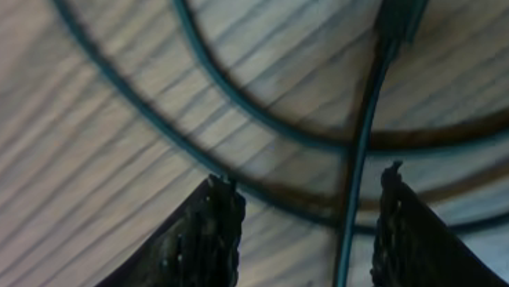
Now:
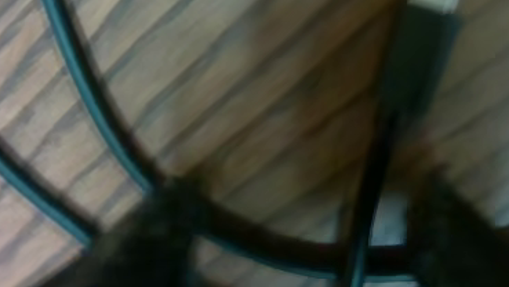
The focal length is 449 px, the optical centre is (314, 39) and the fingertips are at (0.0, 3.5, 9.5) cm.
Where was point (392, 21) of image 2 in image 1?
out of view
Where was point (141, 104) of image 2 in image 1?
[219, 34]
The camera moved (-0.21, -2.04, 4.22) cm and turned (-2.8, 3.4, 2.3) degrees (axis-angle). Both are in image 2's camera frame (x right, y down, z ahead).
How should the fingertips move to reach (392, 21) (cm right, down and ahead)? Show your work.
Same point in image 1: out of view, so can't triangulate
Depth by eye ≈ 9.1 cm
Right of the camera = (x − centre x) × depth ÷ focal length = (392 − 314) × 9.1 ÷ 449 = 1.6 cm
Down from the camera = (y − centre y) × depth ÷ focal length = (21 − 39) × 9.1 ÷ 449 = -0.4 cm
From the fingertips = (right, down, depth) − fingertips = (1.6, -0.4, 9.1) − (0.0, 3.5, 9.5) = (1.6, -3.9, -0.4) cm
If I closed now, would that point be between the fingertips? no
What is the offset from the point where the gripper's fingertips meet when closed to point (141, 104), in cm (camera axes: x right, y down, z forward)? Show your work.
Same point in image 1: (219, 34)
Lens distortion: small
With the camera's turn undone = (219, 34) rotated by (2.8, -3.4, -2.3) degrees = (190, 16)
Parallax in y = 16 − 104 = -88 px
Pixels from centre = 16 − 39 = -23 px
Depth = (focal length × move down − pixels from centre × move ahead) ÷ parallax = (449 × (-2.04) − (-23) × 4.22) ÷ (-88) = (-915.96 − (-97.06)) ÷ (-88) = -818.9 ÷ (-88) = 9.3 cm
Right of the camera = (x − centre x) × depth ÷ focal length = (141 − 314) × 9.3 ÷ 449 = -3.6 cm
Down from the camera = (y − centre y) × depth ÷ focal length = (104 − 39) × 9.3 ÷ 449 = 1.3 cm
From the fingertips = (right, down, depth) − fingertips = (-3.6, 1.3, 9.3) − (0.0, 3.5, 9.5) = (-3.6, -2.2, -0.2) cm
If I closed now, would that point be between the fingertips? no
